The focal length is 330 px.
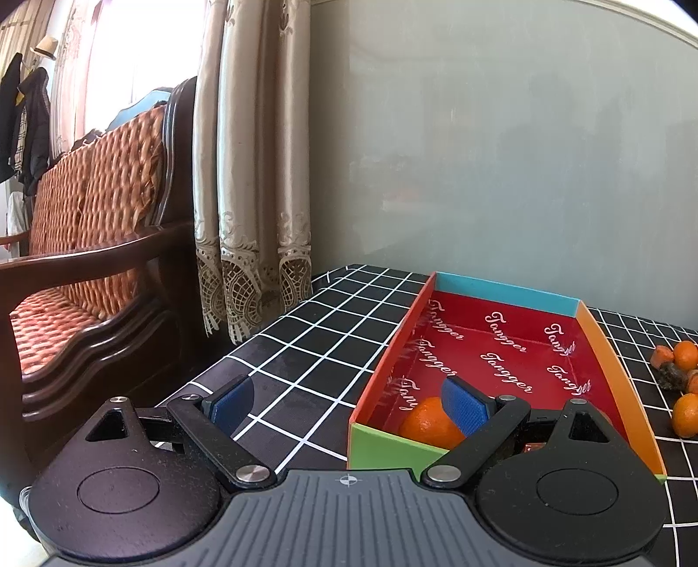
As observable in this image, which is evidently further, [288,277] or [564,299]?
[288,277]

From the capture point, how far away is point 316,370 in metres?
0.272

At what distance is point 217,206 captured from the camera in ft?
1.629

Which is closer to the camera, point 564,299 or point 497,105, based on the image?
point 564,299

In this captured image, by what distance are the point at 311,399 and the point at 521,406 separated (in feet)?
0.577

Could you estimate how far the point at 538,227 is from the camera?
448 millimetres

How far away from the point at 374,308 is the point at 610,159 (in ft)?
1.472

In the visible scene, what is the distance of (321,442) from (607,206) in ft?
1.728

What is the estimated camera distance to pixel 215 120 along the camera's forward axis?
445 mm

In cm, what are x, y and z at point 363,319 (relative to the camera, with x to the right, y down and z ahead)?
(1.7, 2.1, 36.4)

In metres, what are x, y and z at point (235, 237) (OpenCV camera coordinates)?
(-0.184, -0.101, 0.500)

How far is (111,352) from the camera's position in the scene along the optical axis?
1.589ft

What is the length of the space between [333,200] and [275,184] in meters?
0.115

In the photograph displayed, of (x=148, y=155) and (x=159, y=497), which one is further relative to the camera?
(x=148, y=155)

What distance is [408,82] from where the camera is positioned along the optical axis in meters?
0.455

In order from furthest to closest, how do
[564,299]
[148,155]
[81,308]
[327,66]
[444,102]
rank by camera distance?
[81,308]
[148,155]
[327,66]
[444,102]
[564,299]

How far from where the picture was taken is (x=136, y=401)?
0.517 m

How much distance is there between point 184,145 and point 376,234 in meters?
0.427

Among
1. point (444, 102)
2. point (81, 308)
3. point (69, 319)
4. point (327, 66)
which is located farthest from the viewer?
point (81, 308)

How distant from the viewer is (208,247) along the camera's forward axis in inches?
20.31

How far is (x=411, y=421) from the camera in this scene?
16.9 centimetres

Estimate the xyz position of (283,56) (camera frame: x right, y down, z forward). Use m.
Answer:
(-0.111, -0.415, 0.430)

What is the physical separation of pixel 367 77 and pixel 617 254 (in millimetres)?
525
